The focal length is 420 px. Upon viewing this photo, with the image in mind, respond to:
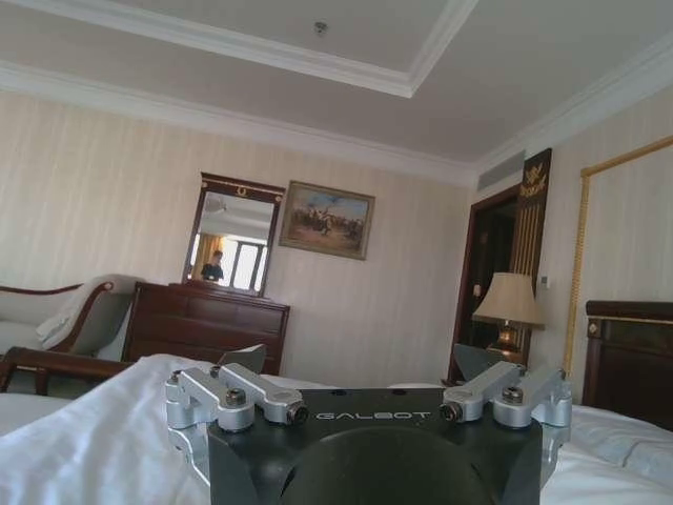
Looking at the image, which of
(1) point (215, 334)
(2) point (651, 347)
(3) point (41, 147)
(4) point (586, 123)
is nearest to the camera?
(2) point (651, 347)

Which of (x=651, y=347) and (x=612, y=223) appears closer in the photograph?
(x=651, y=347)

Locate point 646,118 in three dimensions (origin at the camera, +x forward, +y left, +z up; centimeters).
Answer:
(211.0, -157.7, 71.8)

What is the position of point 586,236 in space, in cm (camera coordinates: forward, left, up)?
(237.8, -142.7, 12.8)

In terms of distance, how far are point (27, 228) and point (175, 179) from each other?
1248 millimetres

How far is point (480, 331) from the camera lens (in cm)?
373.0

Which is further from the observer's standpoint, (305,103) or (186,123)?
(186,123)

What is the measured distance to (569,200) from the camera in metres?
2.58

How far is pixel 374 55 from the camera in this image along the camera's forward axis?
9.009 ft

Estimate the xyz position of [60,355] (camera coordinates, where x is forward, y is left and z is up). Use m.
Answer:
(1.608, 1.090, -0.379)

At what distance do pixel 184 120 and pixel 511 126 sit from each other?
275.9 centimetres

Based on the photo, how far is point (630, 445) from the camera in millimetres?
1396

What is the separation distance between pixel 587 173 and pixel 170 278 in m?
3.19

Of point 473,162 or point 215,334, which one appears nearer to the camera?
point 215,334

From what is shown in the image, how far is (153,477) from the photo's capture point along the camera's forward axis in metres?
0.69

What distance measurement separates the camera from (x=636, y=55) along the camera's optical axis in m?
2.17

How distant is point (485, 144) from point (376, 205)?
107.7 centimetres

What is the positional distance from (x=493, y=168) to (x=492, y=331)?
1465 mm

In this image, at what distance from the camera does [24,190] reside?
11.249 feet

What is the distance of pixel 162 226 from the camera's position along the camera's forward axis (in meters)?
3.57

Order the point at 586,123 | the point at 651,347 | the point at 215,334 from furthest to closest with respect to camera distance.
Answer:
the point at 215,334
the point at 586,123
the point at 651,347

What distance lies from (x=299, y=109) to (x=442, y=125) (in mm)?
1184

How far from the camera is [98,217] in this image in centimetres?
349.9
